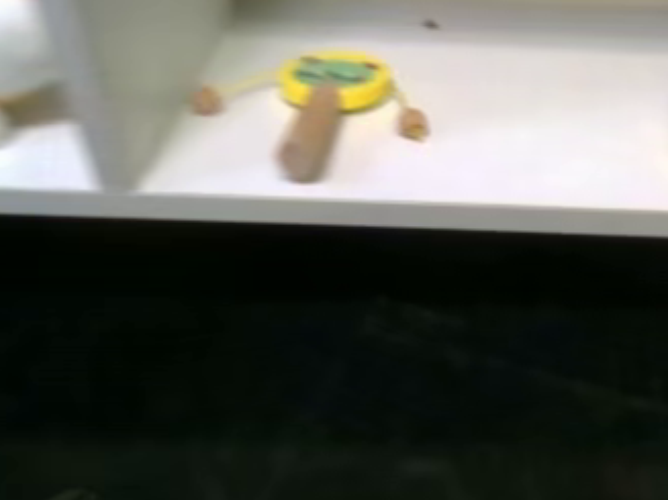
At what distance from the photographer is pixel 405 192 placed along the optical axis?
0.254 m

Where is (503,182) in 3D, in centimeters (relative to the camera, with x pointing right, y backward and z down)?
(6.6, -25.6, -2.6)

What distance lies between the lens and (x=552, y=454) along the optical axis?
0.867ft

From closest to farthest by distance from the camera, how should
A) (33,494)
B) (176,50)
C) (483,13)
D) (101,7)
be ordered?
(101,7), (33,494), (176,50), (483,13)

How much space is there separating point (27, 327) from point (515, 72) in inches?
10.70

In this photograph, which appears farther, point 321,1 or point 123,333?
point 321,1

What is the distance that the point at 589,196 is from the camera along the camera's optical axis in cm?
24.7

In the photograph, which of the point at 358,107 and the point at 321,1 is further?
the point at 321,1

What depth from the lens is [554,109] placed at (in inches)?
11.93

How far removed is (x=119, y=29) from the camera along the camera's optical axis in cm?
25.1

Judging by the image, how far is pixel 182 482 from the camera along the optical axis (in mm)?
271

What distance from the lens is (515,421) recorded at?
0.279 meters

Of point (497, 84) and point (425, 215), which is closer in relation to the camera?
point (425, 215)

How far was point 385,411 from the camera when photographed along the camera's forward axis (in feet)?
0.948

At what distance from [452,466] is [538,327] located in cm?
9.3

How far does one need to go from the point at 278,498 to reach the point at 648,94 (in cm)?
25.0

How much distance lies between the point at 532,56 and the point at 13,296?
0.970ft

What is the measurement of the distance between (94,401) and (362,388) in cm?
11.8

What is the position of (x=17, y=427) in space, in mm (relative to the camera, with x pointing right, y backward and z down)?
(-133, -299, 76)

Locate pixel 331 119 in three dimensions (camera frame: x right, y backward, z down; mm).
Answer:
(0, -288, -54)

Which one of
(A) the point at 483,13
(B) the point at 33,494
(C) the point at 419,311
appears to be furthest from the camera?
(A) the point at 483,13

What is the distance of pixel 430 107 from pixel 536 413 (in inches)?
5.77

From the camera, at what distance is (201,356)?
12.76 inches
